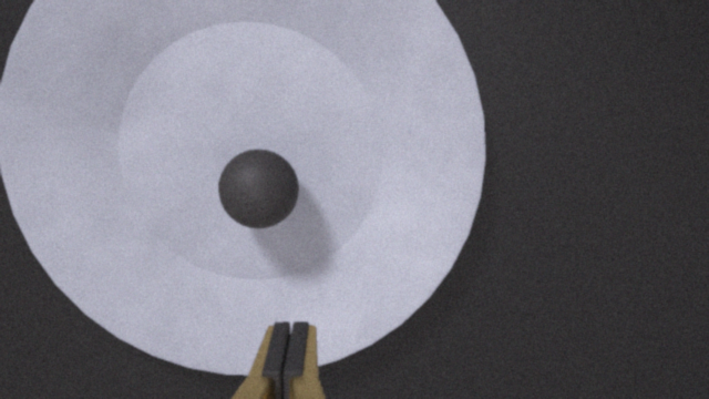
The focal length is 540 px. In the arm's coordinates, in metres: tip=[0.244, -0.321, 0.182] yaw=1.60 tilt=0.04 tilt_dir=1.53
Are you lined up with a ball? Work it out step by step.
Ball: at (258, 188)
Going straight down, the gripper lands at: (304, 228)
Error right in the picture ≈ -0.020 m
Error up in the picture ≈ 0.034 m
Picture right, in the arm's axes = (cos(yaw), sin(yaw)) = (cos(1.60), sin(1.60)) = (-0.029, 1.000)
Picture up, in the arm's axes = (-sin(yaw), cos(yaw)) = (-1.000, -0.029)
Move = error right · picture right + error up · picture up = -0.020 · (-0.029, 1.000) + 0.034 · (-1.000, -0.029) = (-0.033, -0.021) m
New position = tip + move = (0.244, -0.321) + (-0.033, -0.021) = (0.211, -0.342) m
Distance to move = √((-0.033)² + (-0.021)²) = 0.039 m
Lined up (within 0.02 m)? 0.039 ≥ 0.02, so no
